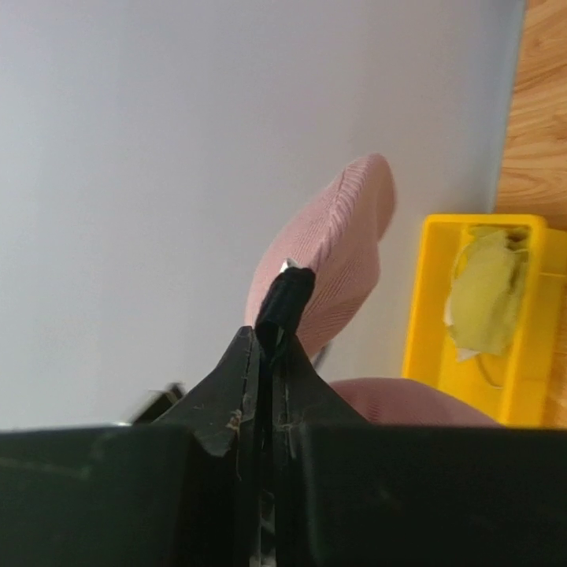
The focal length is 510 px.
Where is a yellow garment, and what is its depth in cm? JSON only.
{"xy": [484, 290], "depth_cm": 58.6}
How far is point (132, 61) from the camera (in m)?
0.654
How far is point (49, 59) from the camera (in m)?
0.633
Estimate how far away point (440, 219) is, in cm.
73.9
